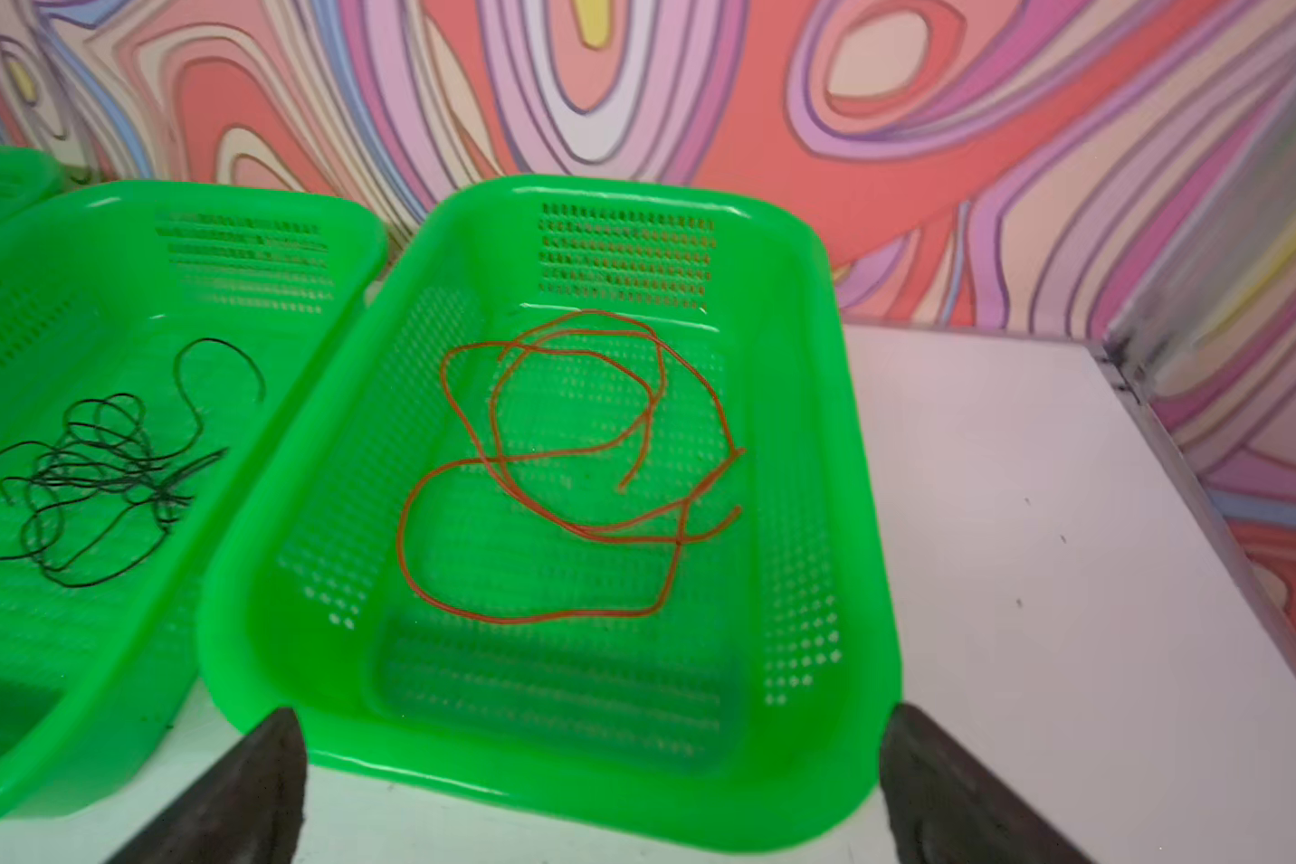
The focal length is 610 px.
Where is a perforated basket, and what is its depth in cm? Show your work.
Position in the image: (693, 725)
Edge pixels: (290, 430), (880, 555)
Apparent size = sqrt((880 - 290)**2 + (555 - 430)**2) = 603 px
Physical size ~ 26.6 cm
Depth = focal length * physical size / apparent size = 610 * 26.6 / 603 = 26.9 cm
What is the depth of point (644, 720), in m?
0.293
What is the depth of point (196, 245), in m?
0.453
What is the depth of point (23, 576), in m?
0.341
